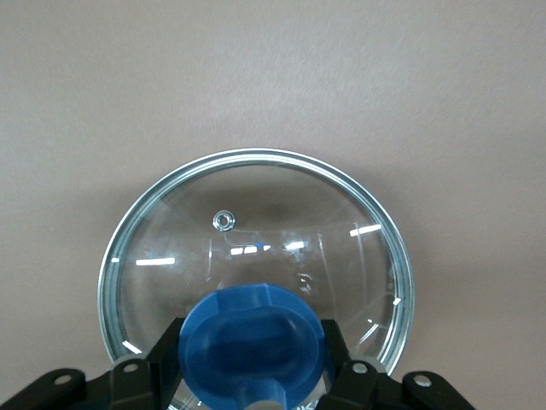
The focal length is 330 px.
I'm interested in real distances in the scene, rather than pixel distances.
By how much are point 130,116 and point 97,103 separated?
0.02m

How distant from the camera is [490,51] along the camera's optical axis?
0.571 ft

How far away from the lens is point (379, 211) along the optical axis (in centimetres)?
18.1

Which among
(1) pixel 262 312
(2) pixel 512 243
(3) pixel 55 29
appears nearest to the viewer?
(1) pixel 262 312

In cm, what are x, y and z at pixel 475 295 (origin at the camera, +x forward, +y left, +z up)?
(19.8, -12.1, -5.2)

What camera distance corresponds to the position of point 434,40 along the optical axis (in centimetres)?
17.3

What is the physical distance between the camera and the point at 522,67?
176 mm

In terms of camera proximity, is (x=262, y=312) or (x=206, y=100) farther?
(x=206, y=100)

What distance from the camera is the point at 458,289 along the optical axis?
197 mm

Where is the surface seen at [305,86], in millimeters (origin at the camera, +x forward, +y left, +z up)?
(177, -16, 65)

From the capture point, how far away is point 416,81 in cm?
17.7

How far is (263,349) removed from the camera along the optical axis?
140mm

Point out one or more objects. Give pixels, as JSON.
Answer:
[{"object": "glass lid", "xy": [257, 222]}]

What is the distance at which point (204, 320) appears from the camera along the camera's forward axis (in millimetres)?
135

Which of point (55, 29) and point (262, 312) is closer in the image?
point (262, 312)

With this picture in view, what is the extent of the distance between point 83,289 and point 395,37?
227mm

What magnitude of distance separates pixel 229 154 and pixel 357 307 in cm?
11.4

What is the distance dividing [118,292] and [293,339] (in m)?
0.11
